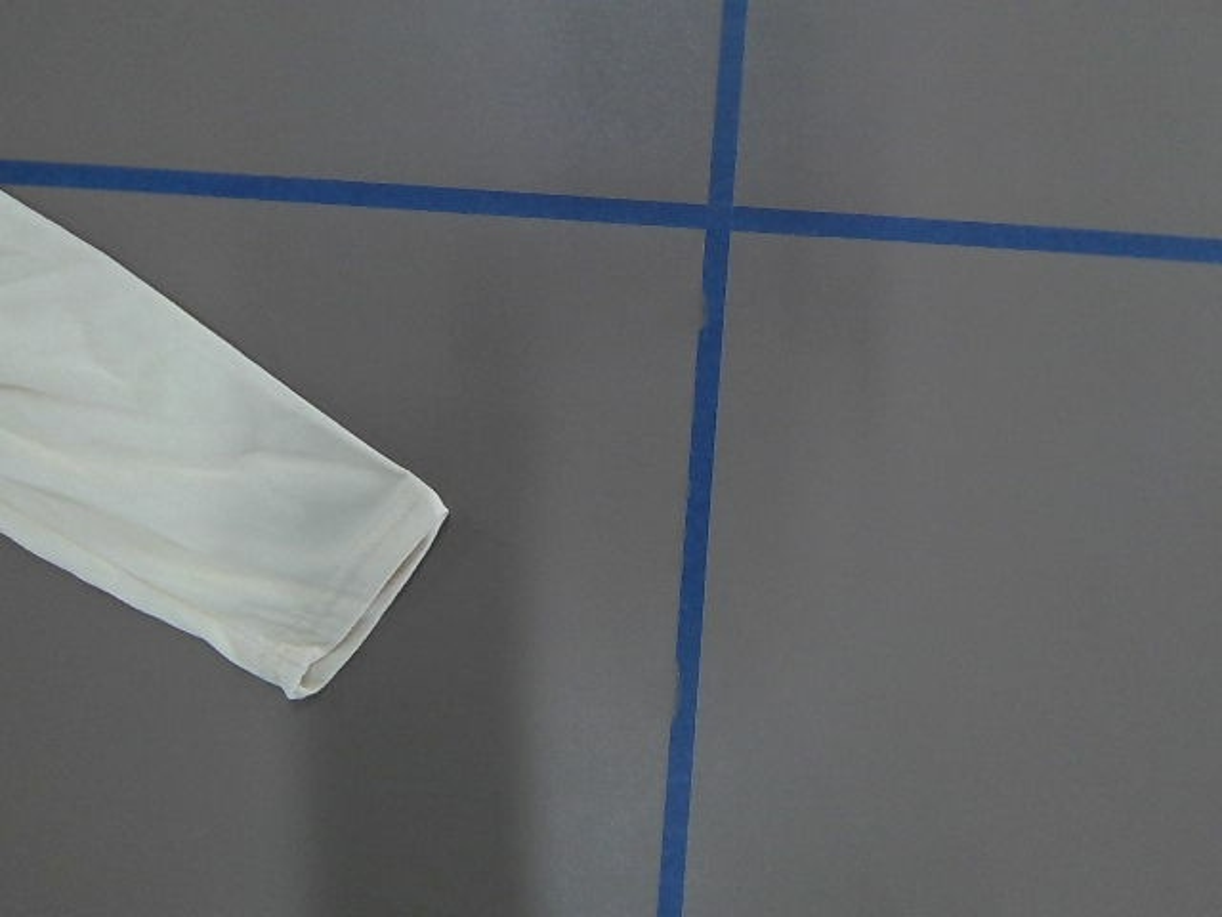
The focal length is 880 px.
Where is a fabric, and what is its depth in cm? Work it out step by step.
Position in the image: (167, 472)
Edges: (73, 572), (231, 347)
Apparent size = √((231 - 73)² + (572 - 347)²) = 275 px
Actual size ≈ 11.0 cm
Depth = focal length · actual size / apparent size = 880 · 11.0 / 275 = 35.2 cm
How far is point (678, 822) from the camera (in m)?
0.36
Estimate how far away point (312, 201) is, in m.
0.36
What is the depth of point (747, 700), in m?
0.36
